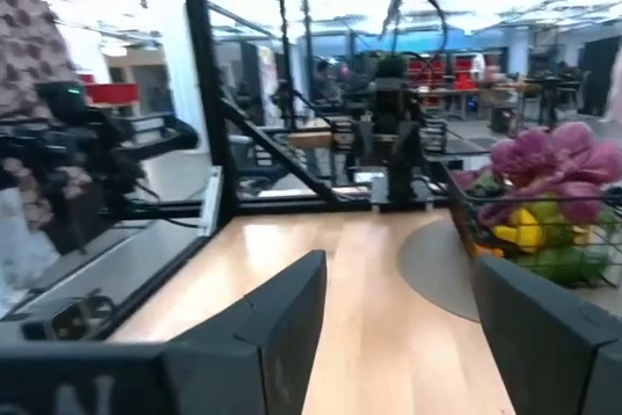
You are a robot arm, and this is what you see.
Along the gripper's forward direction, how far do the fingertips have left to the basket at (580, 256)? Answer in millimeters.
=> 299 millimeters.
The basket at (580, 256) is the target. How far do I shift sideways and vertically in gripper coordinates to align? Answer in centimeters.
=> Right by 24.2 centimeters and down by 15.7 centimeters.
